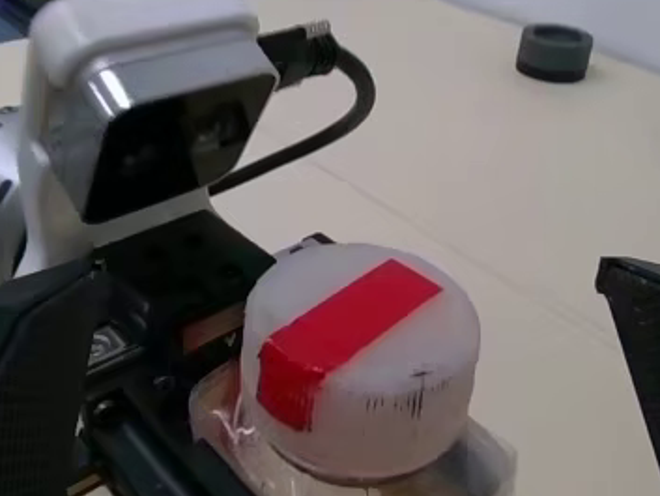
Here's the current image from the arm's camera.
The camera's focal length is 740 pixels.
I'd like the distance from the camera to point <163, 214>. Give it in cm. 18.1 centimetres
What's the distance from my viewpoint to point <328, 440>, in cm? 11.4 centimetres
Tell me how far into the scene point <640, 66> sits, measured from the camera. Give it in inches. 28.2 inches
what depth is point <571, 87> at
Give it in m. 0.665 metres
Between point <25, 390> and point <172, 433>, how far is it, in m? 0.076 metres
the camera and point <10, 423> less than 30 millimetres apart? nope
